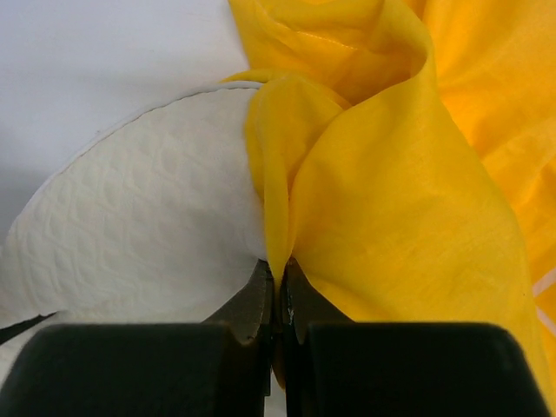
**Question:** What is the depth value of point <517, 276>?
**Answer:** I'd say 6.6 inches.

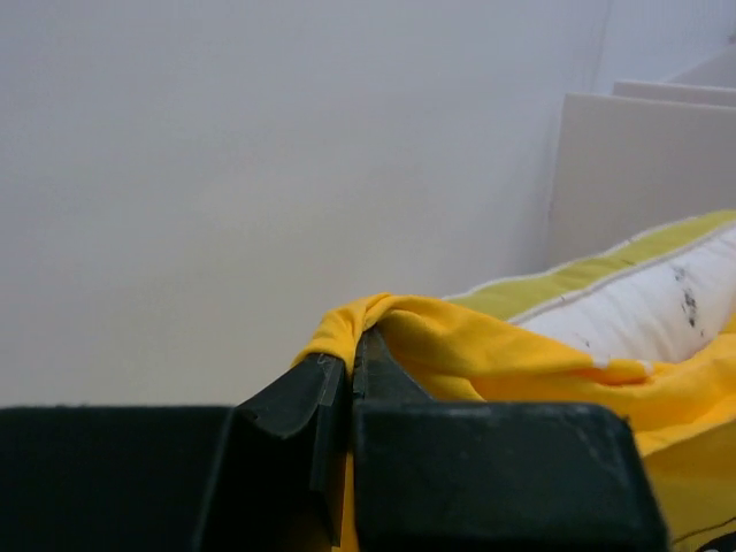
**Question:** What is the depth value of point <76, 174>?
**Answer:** I'd say 16.4 inches.

